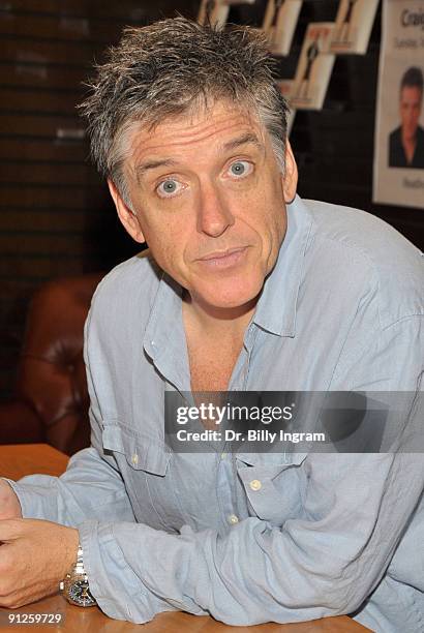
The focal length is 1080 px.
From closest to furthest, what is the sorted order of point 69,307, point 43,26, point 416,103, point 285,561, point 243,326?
point 285,561
point 243,326
point 416,103
point 69,307
point 43,26

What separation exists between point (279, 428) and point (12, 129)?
297cm

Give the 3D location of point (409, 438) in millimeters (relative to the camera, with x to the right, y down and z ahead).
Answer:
(320, 198, 1749)

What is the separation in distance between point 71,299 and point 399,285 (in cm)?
207

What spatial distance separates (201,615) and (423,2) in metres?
2.02

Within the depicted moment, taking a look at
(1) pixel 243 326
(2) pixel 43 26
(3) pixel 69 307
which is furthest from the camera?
(2) pixel 43 26

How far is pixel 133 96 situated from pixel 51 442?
6.68ft

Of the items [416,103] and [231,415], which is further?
[416,103]

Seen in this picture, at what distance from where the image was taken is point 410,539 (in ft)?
6.19

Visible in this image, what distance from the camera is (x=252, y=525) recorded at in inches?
69.3

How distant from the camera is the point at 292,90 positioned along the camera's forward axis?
370 centimetres

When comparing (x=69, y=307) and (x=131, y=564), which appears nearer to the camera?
(x=131, y=564)

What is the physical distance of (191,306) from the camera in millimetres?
2133

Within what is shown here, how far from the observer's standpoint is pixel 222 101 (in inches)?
71.4

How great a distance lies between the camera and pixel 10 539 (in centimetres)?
175

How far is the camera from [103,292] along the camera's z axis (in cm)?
225

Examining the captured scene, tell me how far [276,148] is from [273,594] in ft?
2.54

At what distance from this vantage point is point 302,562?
167cm

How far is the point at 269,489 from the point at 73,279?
205 cm

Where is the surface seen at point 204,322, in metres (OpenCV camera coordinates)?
(-0.02, 0.01, 2.10)

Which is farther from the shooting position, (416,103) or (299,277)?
(416,103)

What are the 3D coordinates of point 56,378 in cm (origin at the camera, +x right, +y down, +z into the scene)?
(-53, 21, 366)

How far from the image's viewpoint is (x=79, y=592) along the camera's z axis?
175 centimetres
